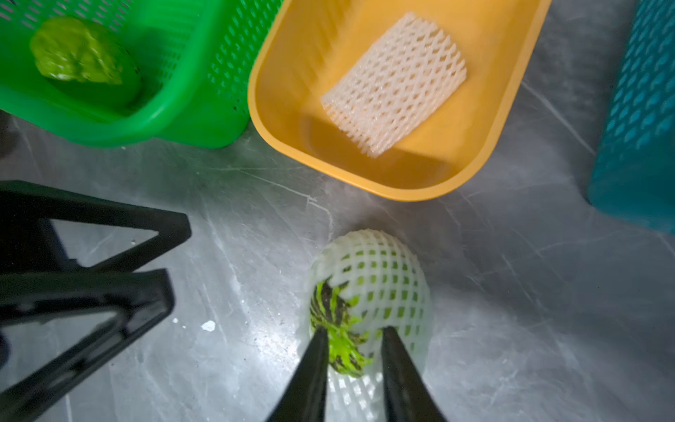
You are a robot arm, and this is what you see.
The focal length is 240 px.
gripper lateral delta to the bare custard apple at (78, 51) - 243 mm to the left.
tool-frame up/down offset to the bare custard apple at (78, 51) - 108 mm up.
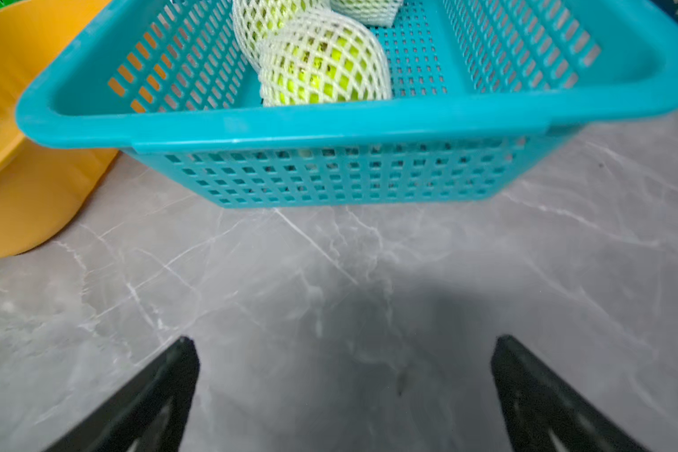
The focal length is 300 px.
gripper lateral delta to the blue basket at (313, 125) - 9 mm to the left.
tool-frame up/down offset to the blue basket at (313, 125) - 58 mm up.
